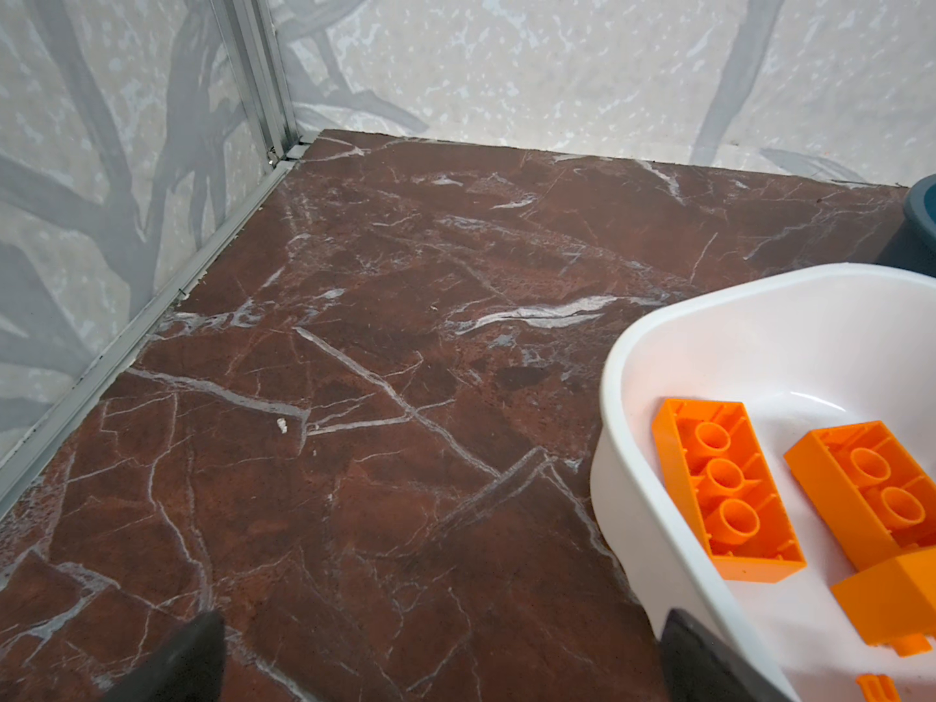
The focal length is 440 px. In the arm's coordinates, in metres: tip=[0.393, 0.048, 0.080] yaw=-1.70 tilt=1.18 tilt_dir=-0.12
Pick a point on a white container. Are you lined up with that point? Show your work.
White container: at (831, 345)
Going straight down, the gripper lands at: (443, 695)
Offset right in the picture: about 0.171 m
Offset up in the picture: about 0.112 m
Picture right, in the arm's axes = (cos(yaw), sin(yaw)) = (cos(-1.70), sin(-1.70)) = (-0.129, -0.992)
Picture up, in the arm's axes = (-sin(yaw), cos(yaw)) = (0.992, -0.129)
Move = offset right * picture right + offset up * picture up = 0.171 * (-0.129, -0.992) + 0.112 * (0.992, -0.129) = (0.089, -0.184) m
Goal = tip + move = (0.393, 0.048) + (0.089, -0.184) = (0.482, -0.136) m
Length of the move = sqrt(0.089^2 + (-0.184)^2) = 0.204 m
Lined up (within 0.02 m)? 0.204 >= 0.02, so no
